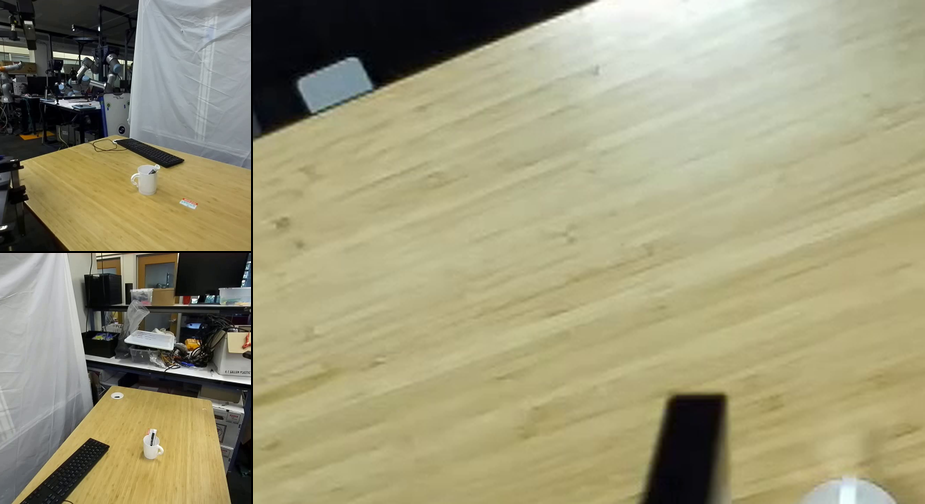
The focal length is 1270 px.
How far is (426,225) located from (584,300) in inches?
3.57

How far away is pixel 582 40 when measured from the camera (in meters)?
0.643

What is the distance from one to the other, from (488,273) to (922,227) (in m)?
0.232

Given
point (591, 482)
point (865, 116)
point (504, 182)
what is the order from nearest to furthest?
point (865, 116), point (504, 182), point (591, 482)

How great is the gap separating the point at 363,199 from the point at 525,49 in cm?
12.4

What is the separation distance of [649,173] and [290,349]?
23.2 cm

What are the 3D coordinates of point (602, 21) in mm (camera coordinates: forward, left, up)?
(637, -8, 113)

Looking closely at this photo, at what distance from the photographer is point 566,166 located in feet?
2.192

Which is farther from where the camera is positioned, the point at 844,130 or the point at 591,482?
the point at 591,482

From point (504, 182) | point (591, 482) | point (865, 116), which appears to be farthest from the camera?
point (591, 482)

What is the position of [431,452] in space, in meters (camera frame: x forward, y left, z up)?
(0.751, 0.087, -0.115)

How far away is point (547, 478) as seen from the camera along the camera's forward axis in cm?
74.1

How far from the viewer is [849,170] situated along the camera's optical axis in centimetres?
63.1

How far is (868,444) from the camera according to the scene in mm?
685

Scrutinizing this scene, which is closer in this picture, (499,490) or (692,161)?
(692,161)

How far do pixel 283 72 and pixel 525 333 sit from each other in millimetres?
969

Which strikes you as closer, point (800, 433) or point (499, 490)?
point (800, 433)

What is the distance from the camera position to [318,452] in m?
0.769

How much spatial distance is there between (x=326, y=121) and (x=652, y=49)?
176 millimetres

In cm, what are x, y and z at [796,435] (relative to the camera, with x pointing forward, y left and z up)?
(69.4, -11.4, -10.2)

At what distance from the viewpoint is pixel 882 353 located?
663 millimetres

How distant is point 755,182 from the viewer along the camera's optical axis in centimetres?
64.6

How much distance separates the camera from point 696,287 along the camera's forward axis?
67.4cm
